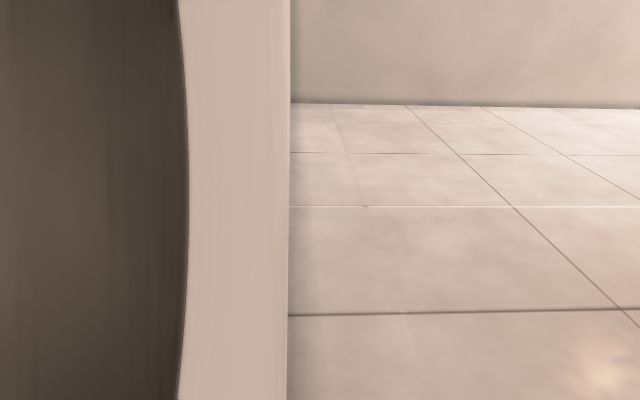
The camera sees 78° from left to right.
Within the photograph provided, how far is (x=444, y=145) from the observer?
1138 millimetres

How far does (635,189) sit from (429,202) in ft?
1.645

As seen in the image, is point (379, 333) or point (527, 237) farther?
point (527, 237)

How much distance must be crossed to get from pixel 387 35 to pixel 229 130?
61.13 inches

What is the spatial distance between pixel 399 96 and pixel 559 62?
0.621 metres

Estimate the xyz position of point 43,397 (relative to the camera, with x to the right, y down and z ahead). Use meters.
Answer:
(-0.073, 0.052, 0.105)

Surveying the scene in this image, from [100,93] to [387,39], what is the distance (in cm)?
146.0

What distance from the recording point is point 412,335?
0.485 metres

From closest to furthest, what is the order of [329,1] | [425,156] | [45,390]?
[45,390] → [425,156] → [329,1]

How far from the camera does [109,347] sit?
5.62 inches

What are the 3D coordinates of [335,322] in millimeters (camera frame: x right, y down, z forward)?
(19, 154, 501)

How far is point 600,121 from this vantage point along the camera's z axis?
1440 millimetres

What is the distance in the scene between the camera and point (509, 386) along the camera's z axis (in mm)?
425

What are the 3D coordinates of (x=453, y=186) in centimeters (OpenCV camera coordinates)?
(29.6, -3.0, 88.5)

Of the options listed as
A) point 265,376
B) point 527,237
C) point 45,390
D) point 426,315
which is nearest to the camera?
point 265,376

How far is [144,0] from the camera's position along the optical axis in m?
0.176

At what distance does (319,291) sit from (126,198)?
422 mm

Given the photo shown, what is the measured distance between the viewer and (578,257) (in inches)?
25.57

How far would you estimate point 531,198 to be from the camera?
84.3 cm

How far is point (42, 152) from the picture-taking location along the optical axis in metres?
0.104

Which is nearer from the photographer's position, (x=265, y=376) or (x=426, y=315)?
(x=265, y=376)

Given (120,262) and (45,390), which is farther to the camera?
(120,262)

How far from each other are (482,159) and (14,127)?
107.8 centimetres
